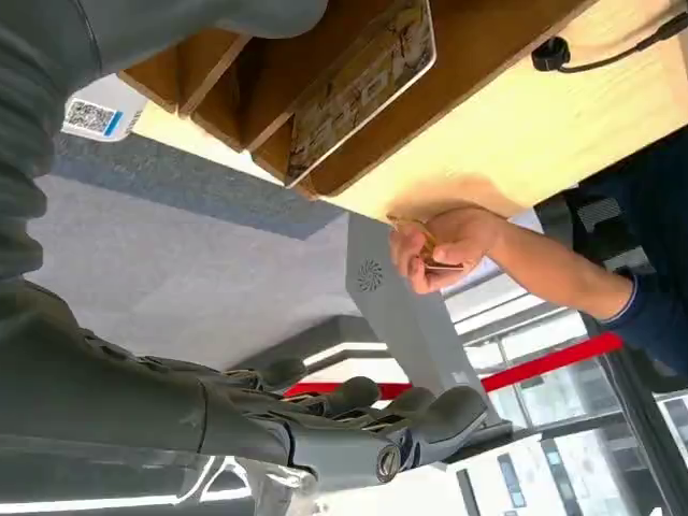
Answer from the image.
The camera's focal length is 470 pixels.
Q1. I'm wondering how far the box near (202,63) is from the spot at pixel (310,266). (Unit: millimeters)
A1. ~2372 mm

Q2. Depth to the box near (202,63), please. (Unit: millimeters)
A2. ~151 mm

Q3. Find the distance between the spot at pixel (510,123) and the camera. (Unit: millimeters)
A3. ~401 mm

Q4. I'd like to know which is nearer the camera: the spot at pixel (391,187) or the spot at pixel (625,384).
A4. the spot at pixel (391,187)

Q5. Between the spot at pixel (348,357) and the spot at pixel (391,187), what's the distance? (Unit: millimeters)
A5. ~3196 mm

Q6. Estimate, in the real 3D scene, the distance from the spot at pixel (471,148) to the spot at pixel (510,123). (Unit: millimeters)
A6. ~40 mm

